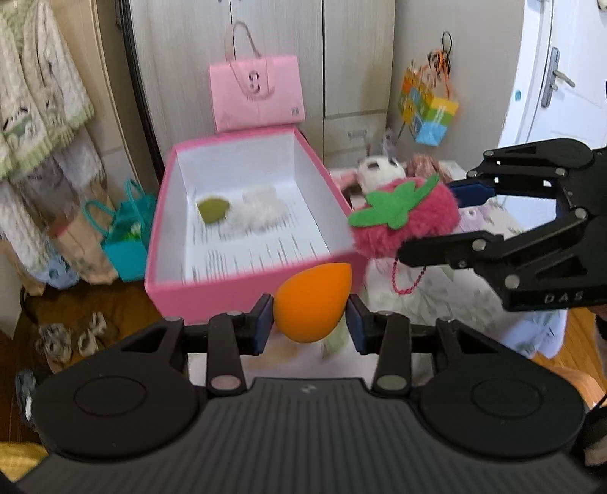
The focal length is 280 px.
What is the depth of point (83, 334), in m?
0.836
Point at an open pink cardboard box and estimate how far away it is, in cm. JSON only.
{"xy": [242, 288], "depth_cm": 22.9}
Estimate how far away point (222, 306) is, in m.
0.240
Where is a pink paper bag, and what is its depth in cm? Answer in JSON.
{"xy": [257, 93], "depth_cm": 86.3}
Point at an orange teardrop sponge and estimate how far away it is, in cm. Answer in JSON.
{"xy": [311, 300], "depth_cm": 14.0}
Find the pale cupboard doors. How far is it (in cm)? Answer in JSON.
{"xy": [356, 57], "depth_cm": 100.1}
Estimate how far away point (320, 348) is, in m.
0.282
